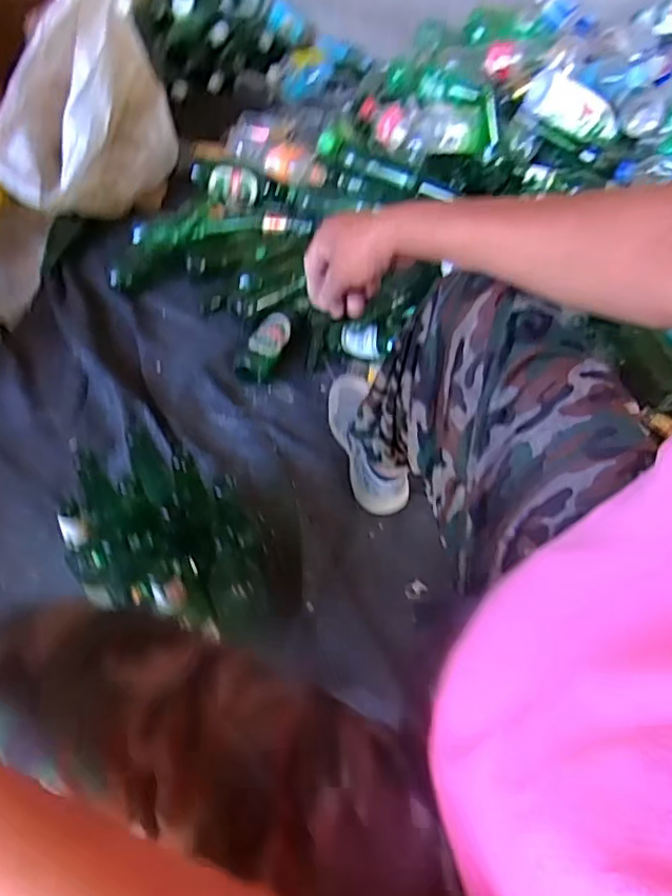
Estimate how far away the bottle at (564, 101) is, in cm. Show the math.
Endpoints: (531, 80), (615, 137)
Actual span ≈ 17.6 cm
Apparent span = sqrt((615 - 531)^2 + (137 - 80)^2) = 102 px
Focal length ≈ 600 px
Depth = focal length * actual span / apparent span = 600 * 17.6 / 102 = 103.5 cm
